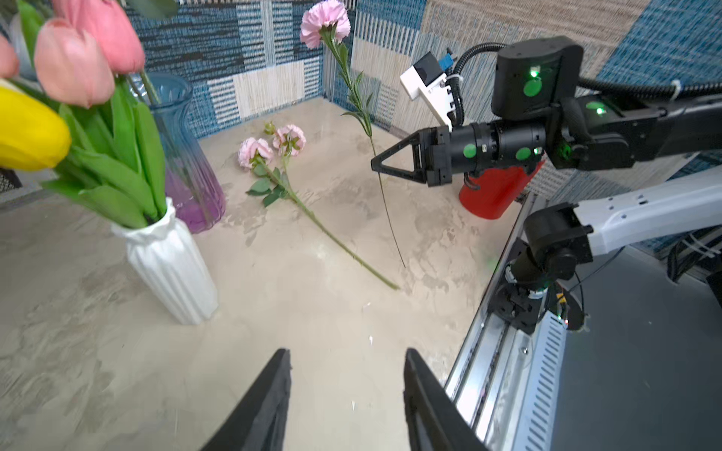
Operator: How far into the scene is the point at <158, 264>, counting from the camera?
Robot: about 25.5 centimeters
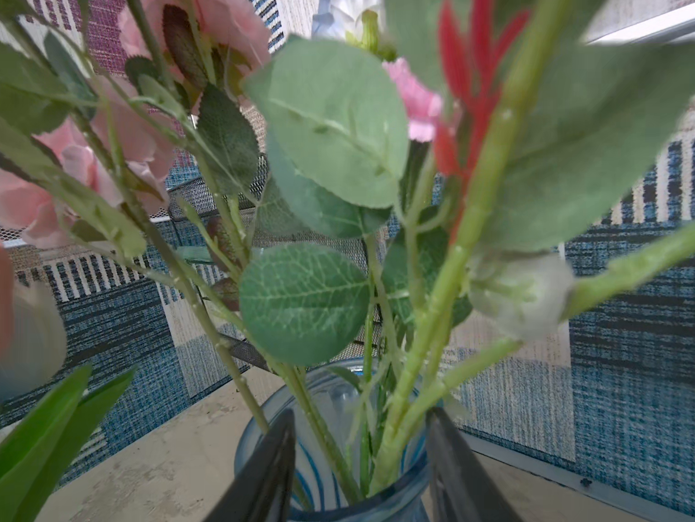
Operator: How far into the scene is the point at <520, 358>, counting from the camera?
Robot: about 36.7 centimeters
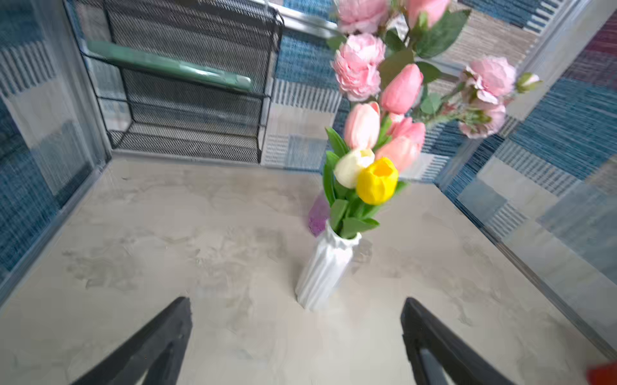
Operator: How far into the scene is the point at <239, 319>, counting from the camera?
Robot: about 35.4 centimeters
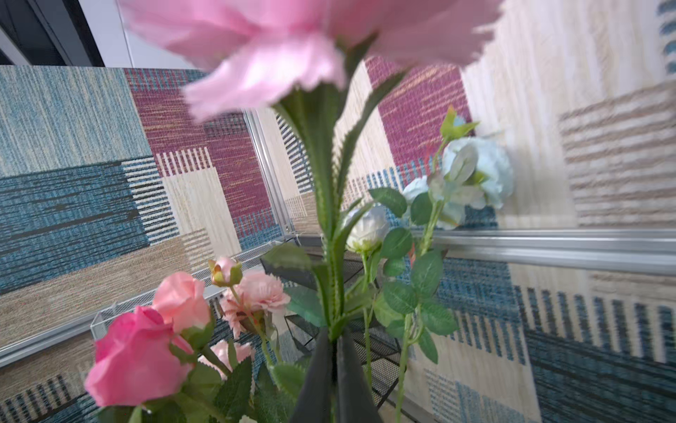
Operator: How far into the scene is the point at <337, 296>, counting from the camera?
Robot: about 8.8 centimeters
